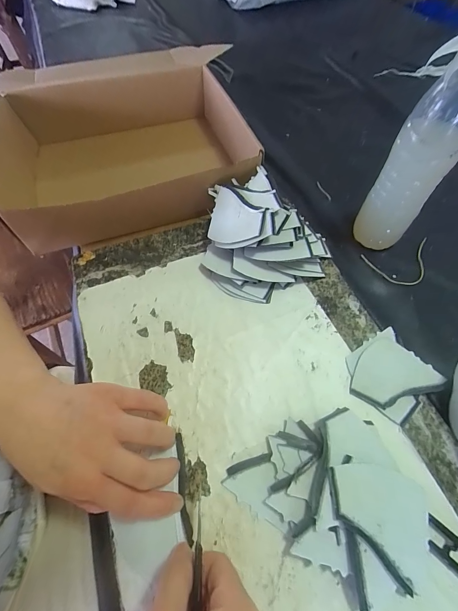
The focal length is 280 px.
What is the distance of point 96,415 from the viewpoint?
210mm

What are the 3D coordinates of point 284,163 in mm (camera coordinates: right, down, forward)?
(96, -249, 491)

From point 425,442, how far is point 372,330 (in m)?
0.111

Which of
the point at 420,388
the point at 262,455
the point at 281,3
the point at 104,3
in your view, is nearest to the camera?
the point at 262,455

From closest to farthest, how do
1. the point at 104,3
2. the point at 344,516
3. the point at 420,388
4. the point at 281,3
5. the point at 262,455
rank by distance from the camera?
the point at 344,516, the point at 262,455, the point at 420,388, the point at 104,3, the point at 281,3

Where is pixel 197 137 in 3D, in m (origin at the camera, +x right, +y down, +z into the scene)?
(-0.058, -0.307, 0.512)

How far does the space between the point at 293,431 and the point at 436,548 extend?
5.09 inches

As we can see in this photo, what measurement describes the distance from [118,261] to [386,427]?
0.340m

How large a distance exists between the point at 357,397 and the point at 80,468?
24.1cm

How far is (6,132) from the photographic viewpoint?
1.492 ft

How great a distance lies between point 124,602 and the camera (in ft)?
0.661

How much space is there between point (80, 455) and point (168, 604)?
10.3 cm

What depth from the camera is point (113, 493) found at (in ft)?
0.661

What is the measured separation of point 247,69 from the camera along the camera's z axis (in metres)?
0.709

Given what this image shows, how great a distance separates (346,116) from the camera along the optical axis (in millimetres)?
616

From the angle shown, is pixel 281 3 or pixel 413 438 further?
pixel 281 3

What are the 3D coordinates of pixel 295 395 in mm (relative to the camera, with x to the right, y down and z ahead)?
(64, 87, 273)

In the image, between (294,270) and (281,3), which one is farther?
(281,3)

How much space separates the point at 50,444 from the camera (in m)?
0.203

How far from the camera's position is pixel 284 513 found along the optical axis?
0.724 feet

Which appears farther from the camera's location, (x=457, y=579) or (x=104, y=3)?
(x=104, y=3)

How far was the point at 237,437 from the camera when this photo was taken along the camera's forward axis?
25.6cm

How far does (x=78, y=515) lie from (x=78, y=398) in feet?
0.746
